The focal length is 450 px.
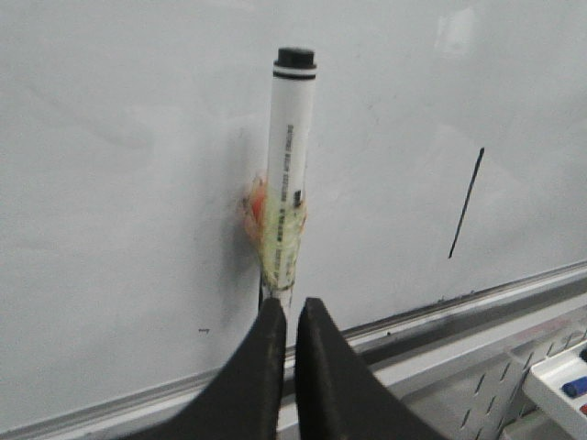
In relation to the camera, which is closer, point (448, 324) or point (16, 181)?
point (16, 181)

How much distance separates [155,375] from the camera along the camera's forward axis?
0.202 meters

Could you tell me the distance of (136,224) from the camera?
167mm

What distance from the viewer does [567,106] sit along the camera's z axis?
0.296m

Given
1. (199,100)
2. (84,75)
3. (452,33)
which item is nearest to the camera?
(84,75)

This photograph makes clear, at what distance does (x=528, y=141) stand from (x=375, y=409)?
0.874 feet

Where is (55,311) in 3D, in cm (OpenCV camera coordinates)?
(-8.6, 4.0, 16.5)

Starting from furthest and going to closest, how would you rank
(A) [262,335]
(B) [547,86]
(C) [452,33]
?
(B) [547,86], (C) [452,33], (A) [262,335]

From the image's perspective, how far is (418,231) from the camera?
26.3 cm

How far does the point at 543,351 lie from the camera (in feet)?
1.580

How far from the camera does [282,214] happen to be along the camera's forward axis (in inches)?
6.83

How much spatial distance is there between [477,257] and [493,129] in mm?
95

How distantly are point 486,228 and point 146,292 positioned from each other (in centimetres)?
22.4

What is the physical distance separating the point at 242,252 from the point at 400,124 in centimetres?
9.8

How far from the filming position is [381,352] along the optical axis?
297mm

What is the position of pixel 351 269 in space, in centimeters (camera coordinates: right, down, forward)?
(3.1, 3.6, 24.5)

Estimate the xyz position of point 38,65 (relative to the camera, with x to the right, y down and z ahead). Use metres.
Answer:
(-0.074, -0.039, 0.132)

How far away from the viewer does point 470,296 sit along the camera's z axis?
1.086ft

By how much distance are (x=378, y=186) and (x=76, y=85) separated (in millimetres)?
144

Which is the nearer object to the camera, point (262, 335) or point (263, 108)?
point (262, 335)

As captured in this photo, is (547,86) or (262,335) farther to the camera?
(547,86)

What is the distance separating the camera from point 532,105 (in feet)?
0.898

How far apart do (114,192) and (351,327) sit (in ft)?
0.542
